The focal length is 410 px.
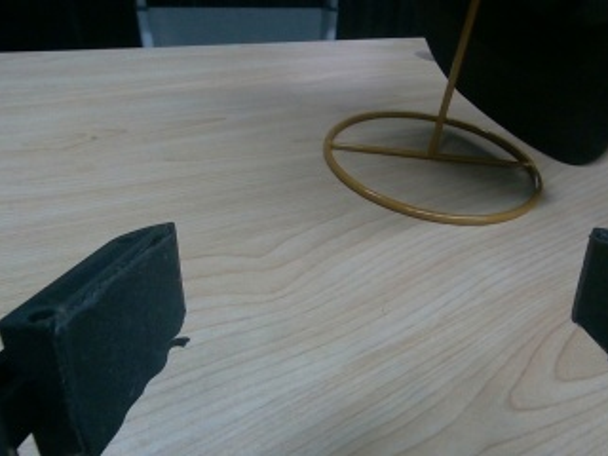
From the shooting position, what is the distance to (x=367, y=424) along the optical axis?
14.3cm

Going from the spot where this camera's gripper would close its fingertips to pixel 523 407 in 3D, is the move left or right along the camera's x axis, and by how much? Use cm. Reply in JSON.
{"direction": "right", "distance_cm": 6.3}

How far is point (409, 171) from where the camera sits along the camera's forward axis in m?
0.282

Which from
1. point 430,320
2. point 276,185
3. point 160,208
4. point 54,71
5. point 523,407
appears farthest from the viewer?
point 54,71

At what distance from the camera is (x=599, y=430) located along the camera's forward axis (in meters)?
0.142

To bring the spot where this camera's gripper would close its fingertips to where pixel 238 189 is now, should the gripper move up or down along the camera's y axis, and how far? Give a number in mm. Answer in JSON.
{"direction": "up", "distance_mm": 30}

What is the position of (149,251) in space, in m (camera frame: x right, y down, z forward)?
(-0.029, 0.004, 0.080)

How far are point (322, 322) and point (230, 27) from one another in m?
1.707

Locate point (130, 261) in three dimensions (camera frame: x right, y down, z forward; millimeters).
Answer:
(-30, 6, 75)

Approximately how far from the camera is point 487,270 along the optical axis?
0.683 feet

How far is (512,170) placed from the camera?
0.294 metres

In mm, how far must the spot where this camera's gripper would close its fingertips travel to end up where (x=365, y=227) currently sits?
122

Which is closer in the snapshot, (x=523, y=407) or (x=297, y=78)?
(x=523, y=407)

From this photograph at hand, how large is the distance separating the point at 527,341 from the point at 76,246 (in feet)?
0.704

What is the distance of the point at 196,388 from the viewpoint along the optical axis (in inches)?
5.98

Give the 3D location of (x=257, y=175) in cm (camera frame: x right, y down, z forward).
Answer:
(-2.9, -3.4, 26.7)

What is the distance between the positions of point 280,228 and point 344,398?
102mm

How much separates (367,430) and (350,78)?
369 millimetres

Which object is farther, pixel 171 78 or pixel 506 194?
pixel 171 78

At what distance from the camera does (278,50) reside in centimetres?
49.2

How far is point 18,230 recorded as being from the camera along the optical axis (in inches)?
8.44

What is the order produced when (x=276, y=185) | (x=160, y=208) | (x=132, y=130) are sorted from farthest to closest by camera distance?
(x=132, y=130) → (x=276, y=185) → (x=160, y=208)

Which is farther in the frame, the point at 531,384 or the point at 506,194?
the point at 506,194

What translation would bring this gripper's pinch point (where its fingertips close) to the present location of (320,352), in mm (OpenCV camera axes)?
(-13, 43, 54)

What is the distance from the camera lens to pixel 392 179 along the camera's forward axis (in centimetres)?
27.1

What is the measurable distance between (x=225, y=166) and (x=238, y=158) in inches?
0.51

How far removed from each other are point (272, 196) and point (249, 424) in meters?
0.139
